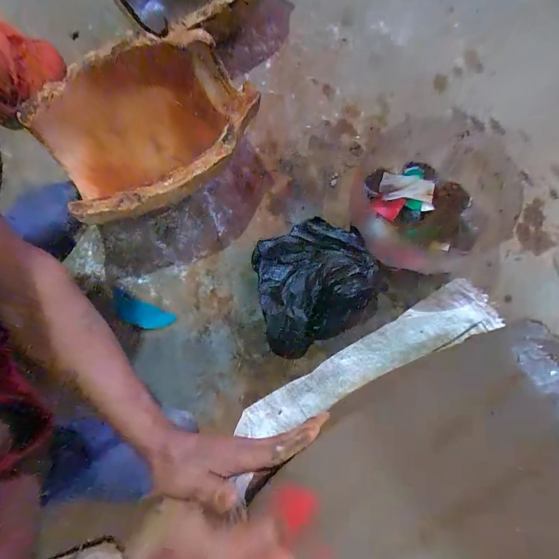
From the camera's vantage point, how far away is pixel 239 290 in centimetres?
55.3

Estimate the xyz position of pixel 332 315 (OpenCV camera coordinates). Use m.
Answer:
(0.087, 0.059, 0.533)

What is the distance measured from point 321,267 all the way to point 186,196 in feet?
0.913

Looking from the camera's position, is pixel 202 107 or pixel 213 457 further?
pixel 202 107

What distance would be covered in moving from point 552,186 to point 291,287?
53.3cm

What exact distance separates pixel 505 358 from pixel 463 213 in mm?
297

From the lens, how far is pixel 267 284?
1.781 ft

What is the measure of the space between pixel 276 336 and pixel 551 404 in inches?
13.82

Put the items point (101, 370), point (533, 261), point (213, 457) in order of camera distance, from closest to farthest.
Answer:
point (213, 457) < point (101, 370) < point (533, 261)

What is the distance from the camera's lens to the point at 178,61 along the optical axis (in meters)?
0.553

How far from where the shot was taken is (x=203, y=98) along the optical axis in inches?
22.73

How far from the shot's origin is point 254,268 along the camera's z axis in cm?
56.1

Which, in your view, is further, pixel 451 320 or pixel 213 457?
pixel 451 320

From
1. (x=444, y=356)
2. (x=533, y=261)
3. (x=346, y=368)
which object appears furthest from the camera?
(x=533, y=261)

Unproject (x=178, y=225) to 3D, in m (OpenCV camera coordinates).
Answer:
(-0.185, -0.100, 0.596)

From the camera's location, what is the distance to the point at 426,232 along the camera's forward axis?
576 mm

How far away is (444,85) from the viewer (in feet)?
2.124

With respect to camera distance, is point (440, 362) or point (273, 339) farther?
point (273, 339)

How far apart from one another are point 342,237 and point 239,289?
0.194 meters

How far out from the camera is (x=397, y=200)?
0.582m

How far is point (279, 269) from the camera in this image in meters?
0.550

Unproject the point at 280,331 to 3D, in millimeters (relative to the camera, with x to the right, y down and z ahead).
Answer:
(2, 86, 534)

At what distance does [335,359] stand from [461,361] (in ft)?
0.638
